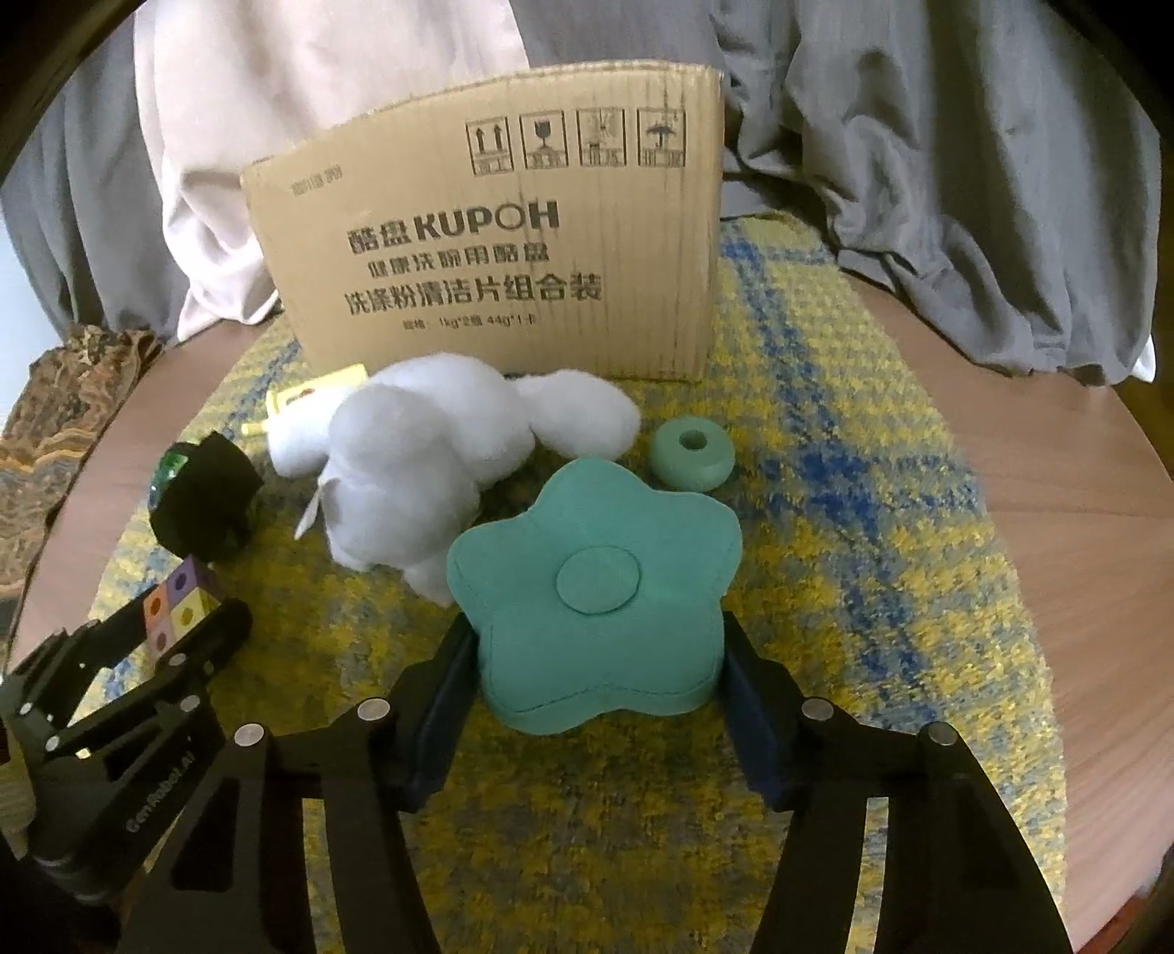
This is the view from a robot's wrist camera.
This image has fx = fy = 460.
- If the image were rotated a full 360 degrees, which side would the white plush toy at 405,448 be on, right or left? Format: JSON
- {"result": "left"}
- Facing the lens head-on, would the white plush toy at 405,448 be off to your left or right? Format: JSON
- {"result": "right"}
